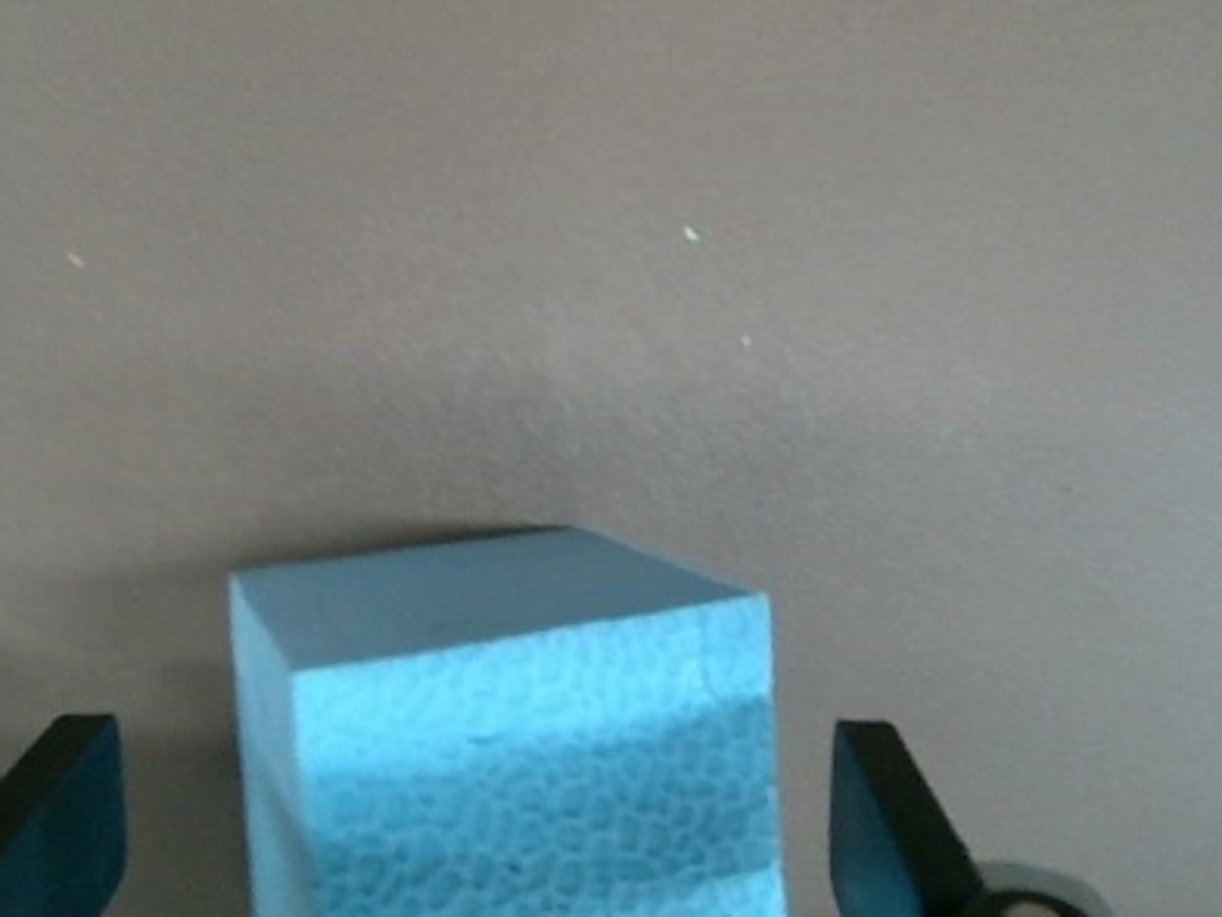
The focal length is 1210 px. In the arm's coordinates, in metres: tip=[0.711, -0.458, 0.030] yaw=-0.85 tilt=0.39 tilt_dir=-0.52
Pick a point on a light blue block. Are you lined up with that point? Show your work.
Light blue block: pixel (511, 738)
Spot straight below the gripper: (475, 789)
Gap right in the picture ~ -0.004 m
Gap up in the picture ~ 0.015 m
Picture right, in the arm's axes = (cos(yaw), sin(yaw)) = (cos(-0.85), sin(-0.85)) = (0.660, -0.751)
Picture up, in the arm's axes = (-sin(yaw), cos(yaw)) = (0.751, 0.660)
Move = gap right * picture right + gap up * picture up = -0.004 * (0.660, -0.751) + 0.015 * (0.751, 0.660) = (0.009, 0.013) m
Goal = tip + move = (0.711, -0.458) + (0.009, 0.013) = (0.720, -0.445) m
Length of the move = sqrt(0.009**2 + 0.013**2) = 0.016 m
Lined up (within 0.02 m)? 0.016 < 0.02, so yes
